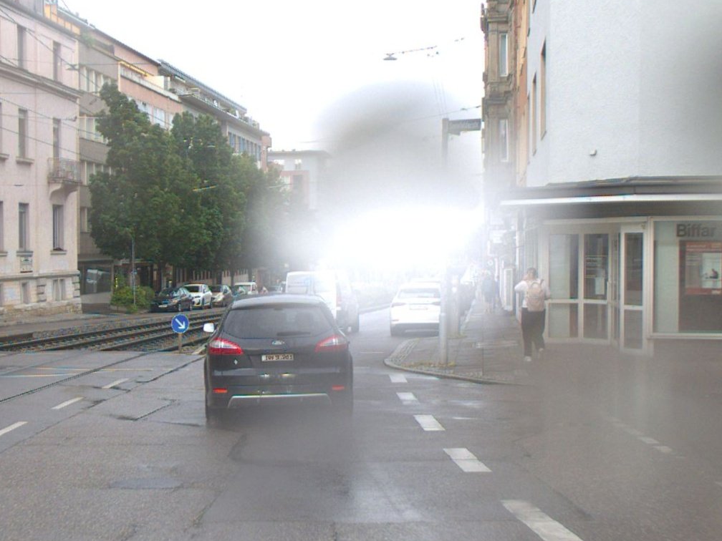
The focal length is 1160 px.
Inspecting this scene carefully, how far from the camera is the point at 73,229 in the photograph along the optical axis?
200 ft

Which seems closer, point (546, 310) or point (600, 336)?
point (546, 310)

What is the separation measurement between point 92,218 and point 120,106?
6.79 meters

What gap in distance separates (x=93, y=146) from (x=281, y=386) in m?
64.5

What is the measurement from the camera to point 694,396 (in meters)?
17.3

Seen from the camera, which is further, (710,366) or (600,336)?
(600,336)

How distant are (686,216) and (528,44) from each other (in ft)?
46.9

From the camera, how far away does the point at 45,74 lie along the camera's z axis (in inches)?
2251

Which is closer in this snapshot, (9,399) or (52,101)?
(9,399)

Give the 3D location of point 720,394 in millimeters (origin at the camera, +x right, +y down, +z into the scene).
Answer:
(5207, 1724, 17237)

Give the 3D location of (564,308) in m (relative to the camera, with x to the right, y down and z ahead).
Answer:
(3.96, 0.70, 22.90)

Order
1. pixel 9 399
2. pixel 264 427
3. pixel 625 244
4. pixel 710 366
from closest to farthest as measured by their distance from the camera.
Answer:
1. pixel 264 427
2. pixel 9 399
3. pixel 710 366
4. pixel 625 244

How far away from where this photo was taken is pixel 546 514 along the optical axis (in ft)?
27.1

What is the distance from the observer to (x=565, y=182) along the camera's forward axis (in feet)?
70.0

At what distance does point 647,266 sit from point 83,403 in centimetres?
990

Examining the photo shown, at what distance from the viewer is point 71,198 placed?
6071 centimetres

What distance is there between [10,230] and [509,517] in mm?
48147

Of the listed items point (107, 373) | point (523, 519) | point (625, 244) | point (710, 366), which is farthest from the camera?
point (625, 244)

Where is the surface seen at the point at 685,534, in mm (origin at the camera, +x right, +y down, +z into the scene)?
(2104, 1639, 7678)

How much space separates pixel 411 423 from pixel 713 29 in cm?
990

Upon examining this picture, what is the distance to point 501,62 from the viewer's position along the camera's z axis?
51.0 m

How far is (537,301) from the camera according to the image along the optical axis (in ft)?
67.8

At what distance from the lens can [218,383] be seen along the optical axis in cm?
1292
